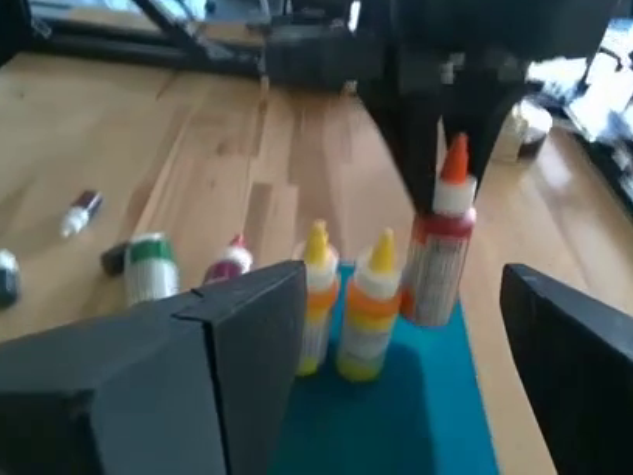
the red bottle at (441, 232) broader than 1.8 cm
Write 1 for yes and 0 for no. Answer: 1
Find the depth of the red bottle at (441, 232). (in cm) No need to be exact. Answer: 27 cm.
